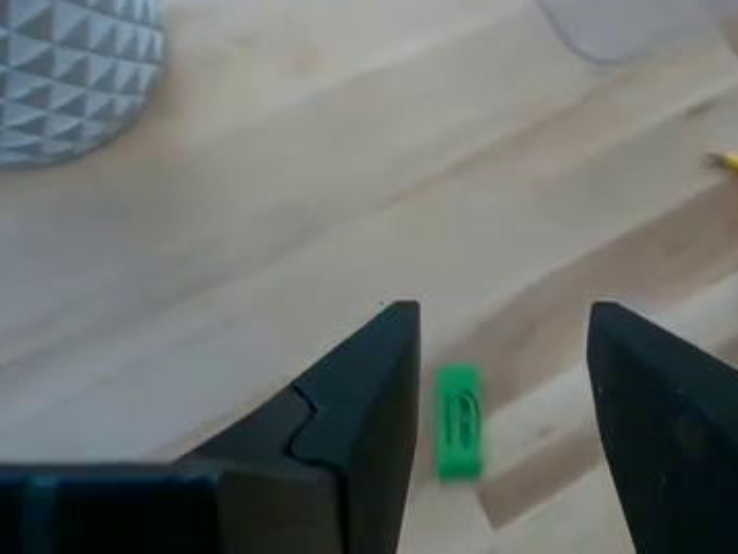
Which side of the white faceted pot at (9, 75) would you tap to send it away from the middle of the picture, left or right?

right

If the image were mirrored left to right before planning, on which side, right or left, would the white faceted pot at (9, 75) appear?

right

